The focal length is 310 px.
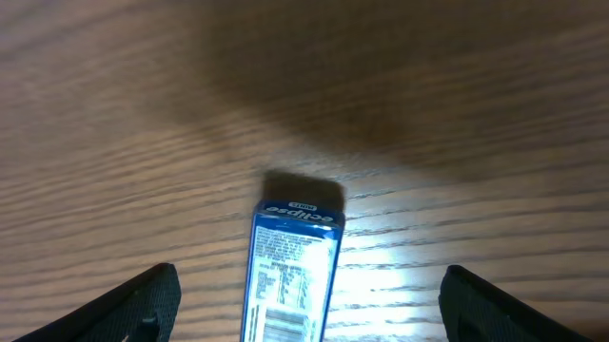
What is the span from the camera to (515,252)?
0.143 metres

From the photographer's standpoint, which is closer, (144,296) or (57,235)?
(144,296)

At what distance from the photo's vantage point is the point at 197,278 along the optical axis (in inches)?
6.67

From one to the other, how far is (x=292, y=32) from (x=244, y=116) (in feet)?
0.144

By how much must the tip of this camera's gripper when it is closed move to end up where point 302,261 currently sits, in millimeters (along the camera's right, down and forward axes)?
(-1, 4, 35)

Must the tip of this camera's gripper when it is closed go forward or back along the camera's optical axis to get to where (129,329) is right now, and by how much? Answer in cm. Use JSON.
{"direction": "back", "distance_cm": 2.3}

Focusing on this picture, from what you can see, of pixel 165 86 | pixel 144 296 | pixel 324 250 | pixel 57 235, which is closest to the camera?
pixel 144 296

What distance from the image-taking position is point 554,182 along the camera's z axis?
135mm

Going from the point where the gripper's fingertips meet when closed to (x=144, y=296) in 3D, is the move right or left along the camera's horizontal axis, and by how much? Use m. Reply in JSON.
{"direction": "left", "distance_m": 0.040}

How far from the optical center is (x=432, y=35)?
130 mm

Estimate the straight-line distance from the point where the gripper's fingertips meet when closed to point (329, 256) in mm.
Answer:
35

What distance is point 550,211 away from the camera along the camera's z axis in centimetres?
13.7

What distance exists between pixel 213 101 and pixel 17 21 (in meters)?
0.109

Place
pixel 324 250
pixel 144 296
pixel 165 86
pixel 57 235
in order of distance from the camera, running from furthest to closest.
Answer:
pixel 57 235
pixel 165 86
pixel 324 250
pixel 144 296

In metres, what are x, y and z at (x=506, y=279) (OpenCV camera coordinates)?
(0.095, 0.052, 0.146)

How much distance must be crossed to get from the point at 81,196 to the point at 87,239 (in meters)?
0.026

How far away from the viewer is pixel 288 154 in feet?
0.488

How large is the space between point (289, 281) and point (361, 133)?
0.073 meters

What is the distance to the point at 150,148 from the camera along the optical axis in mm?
158

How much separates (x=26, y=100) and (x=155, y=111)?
2.93 inches

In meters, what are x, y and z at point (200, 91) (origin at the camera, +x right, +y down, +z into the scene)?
(-0.051, -0.039, 0.149)

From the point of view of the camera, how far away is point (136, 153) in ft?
0.524

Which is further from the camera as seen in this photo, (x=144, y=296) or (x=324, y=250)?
(x=324, y=250)

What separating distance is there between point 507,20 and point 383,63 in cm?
5.2

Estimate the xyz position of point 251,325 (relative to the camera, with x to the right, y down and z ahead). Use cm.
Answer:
(-2.6, 7.1, 14.2)

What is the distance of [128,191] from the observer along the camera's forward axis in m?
0.165

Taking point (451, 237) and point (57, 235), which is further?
point (57, 235)
